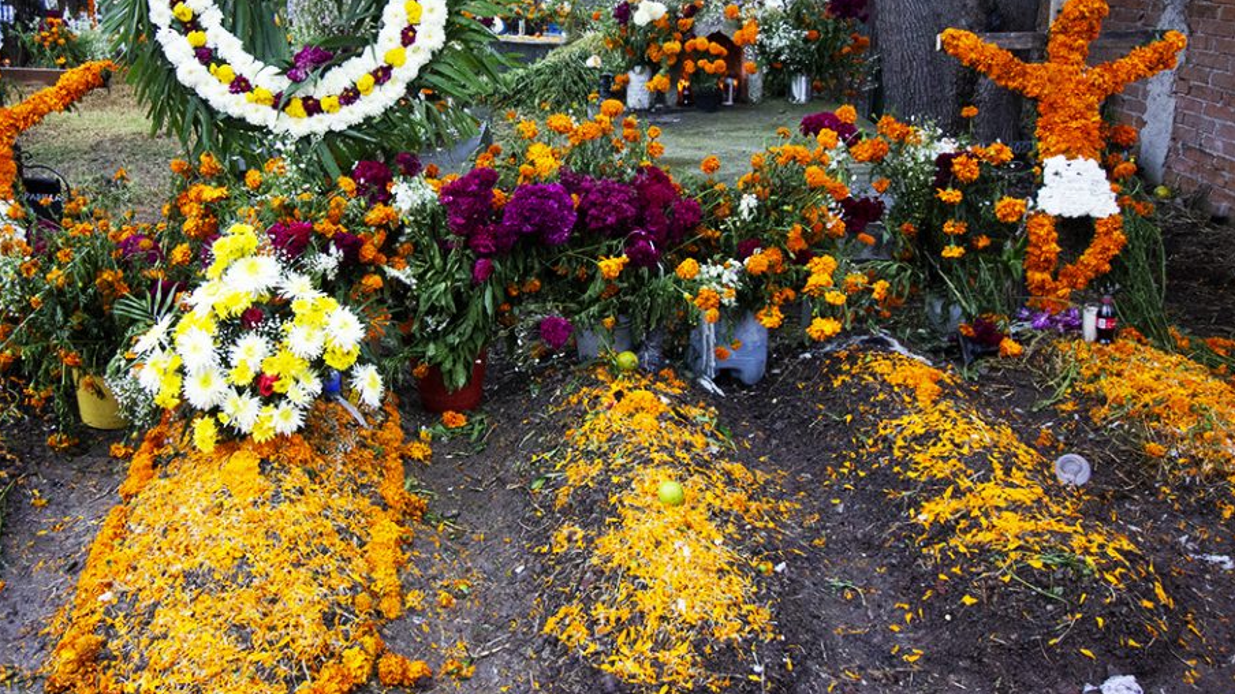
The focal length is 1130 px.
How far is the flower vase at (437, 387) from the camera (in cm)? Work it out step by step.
Edge pixels: (416, 379), (485, 379)
Actual span: about 27.0 cm
Apparent span = 485 - 416 = 69 px
Distance from the camera = focal length * actual span / apparent span = 1130 * 27.0 / 69 = 442.2 cm
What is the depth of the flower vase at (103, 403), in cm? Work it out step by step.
Edge pixels: (84, 376), (107, 431)
Actual span: about 23.1 cm
Apparent span = sqrt((107 - 84)^2 + (431 - 376)^2) = 60 px
Distance from the camera = focal length * actual span / apparent span = 1130 * 23.1 / 60 = 435.1 cm
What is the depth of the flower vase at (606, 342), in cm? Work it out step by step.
Edge pixels: (574, 343), (632, 340)
Actual span: about 22.4 cm
Apparent span = sqrt((632 - 574)^2 + (343 - 340)^2) = 58 px
Distance from the camera = focal length * actual span / apparent span = 1130 * 22.4 / 58 = 436.4 cm
